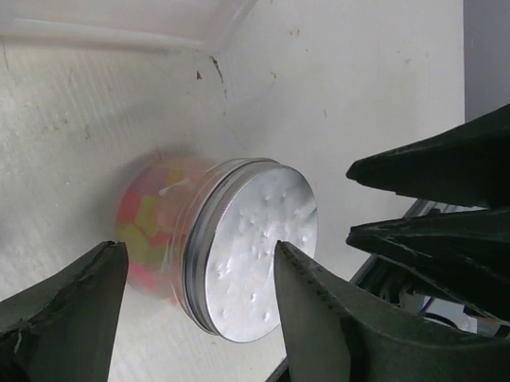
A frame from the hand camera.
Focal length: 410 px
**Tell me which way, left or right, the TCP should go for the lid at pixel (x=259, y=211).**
For the lid at pixel (x=259, y=211), it's right.

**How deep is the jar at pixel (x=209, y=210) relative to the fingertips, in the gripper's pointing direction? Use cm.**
2.2 cm forward.

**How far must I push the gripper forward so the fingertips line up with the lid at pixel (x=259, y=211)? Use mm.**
About 30 mm, forward only.

